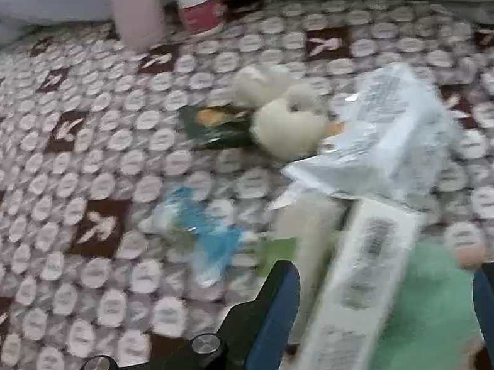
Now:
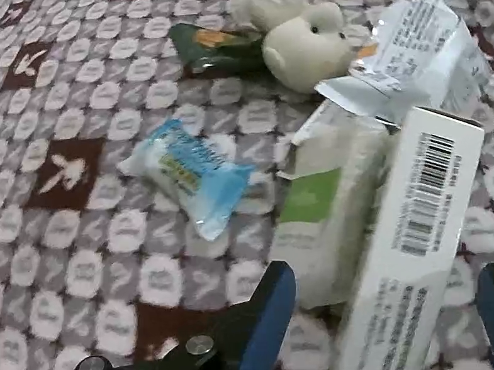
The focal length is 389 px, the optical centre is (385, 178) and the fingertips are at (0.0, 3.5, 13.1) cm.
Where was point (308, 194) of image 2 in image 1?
[278, 255]
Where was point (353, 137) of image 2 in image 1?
[311, 213]
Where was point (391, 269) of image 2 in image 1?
[337, 319]
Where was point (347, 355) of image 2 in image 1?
out of view
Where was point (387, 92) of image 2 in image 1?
[342, 170]
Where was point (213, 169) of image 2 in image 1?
[209, 231]
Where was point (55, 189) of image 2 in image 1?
[91, 240]
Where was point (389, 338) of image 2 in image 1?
out of view
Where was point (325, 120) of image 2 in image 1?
[297, 193]
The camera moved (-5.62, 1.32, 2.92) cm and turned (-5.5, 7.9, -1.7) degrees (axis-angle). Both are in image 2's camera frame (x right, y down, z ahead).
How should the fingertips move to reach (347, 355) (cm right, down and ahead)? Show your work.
Match in image 1: out of view, so can't triangulate
Depth ≈ 11.2 cm
Right of the camera ≈ -1.2 cm
Down from the camera ≈ 5.5 cm
Offset = (right, down, depth) − fingertips = (-1.2, 5.5, 11.2) − (0.0, 3.5, 13.1) = (-1.2, 2.0, -1.9) cm
Would closing now pinch that exact spot? maybe
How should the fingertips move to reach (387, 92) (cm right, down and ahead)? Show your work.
Match in image 1: (342, 170)
Lens distortion: small
With the camera's turn undone = (342, 170) rotated by (5.5, -7.9, 1.7) degrees = (287, 130)
Shift in x = 287 − 387 = -100 px
Pixels from centre = 287 − 385 = -98 px
Depth = (focal length × move right − pixels from centre × move ahead) ÷ shift = (389 × (-5.62) − (-98) × 2.92) ÷ (-100) = (-2186.18 − (-286.16)) ÷ (-100) = -1900.02 ÷ (-100) = 19.0 cm
Right of the camera = (x − centre x) × depth ÷ focal length = (387 − 385) × 19.0 ÷ 389 = 0.1 cm
Down from the camera = (y − centre y) × depth ÷ focal length = (92 − 178) × 19.0 ÷ 389 = -4.2 cm
Offset = (right, down, depth) − fingertips = (0.1, -4.2, 19.0) − (0.0, 3.5, 13.1) = (0.1, -7.7, 5.9) cm
Would closing now pinch that exact spot? no
